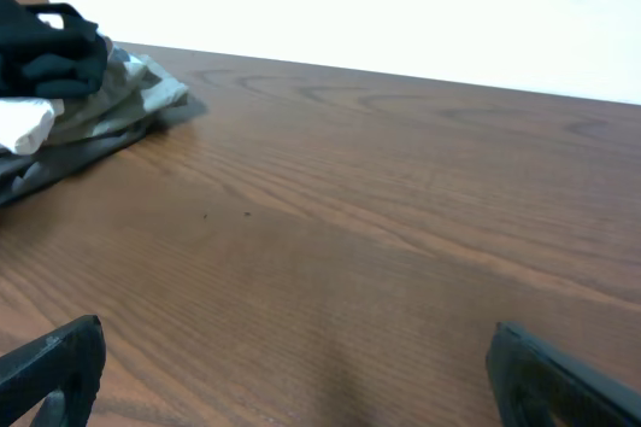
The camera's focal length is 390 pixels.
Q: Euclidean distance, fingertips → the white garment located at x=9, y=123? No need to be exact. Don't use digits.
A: Three hundred eighty-seven millimetres
